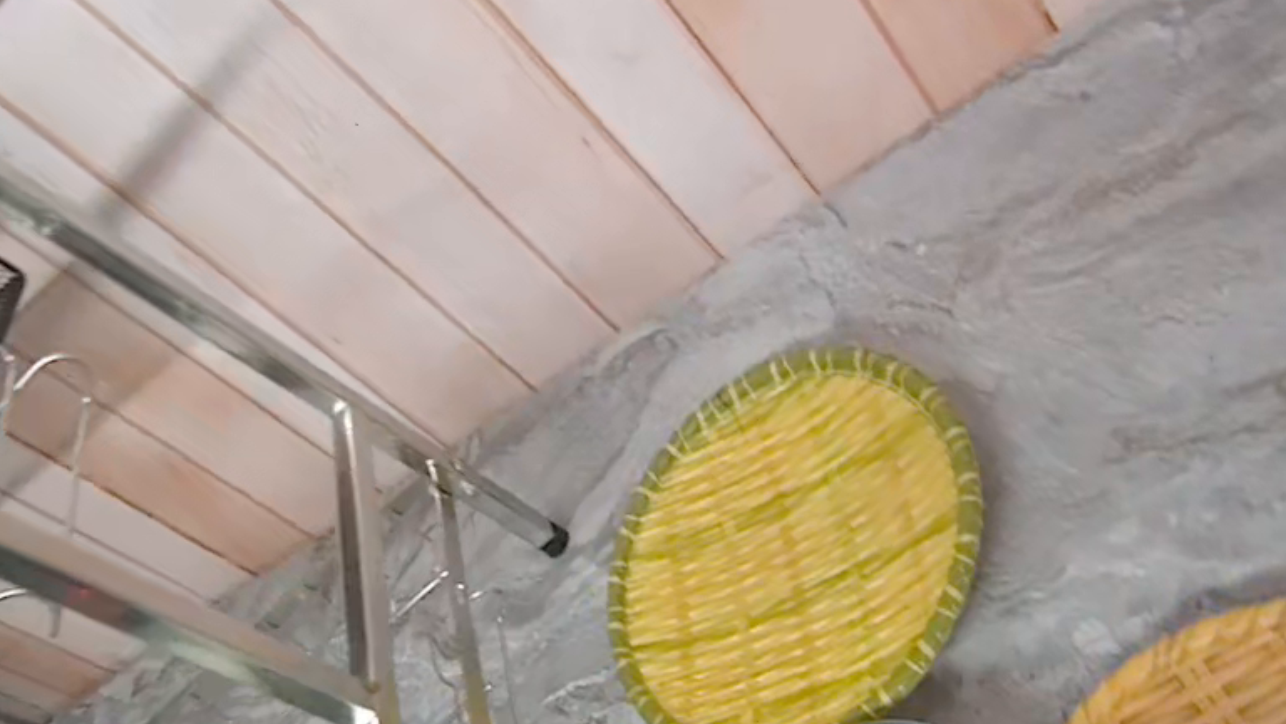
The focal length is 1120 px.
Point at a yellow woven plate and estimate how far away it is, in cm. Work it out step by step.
Position in the image: (796, 552)
Edge pixels: (613, 642), (974, 462)
Span in pixels = sqrt((974 - 613)**2 + (642 - 462)**2) = 403 px
Physical span ~ 18.3 cm
Distance from the camera = focal length * physical span / span in pixels = 1120 * 18.3 / 403 = 50.9 cm
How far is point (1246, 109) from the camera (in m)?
0.452
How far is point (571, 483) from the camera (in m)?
0.636
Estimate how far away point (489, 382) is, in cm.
72.2
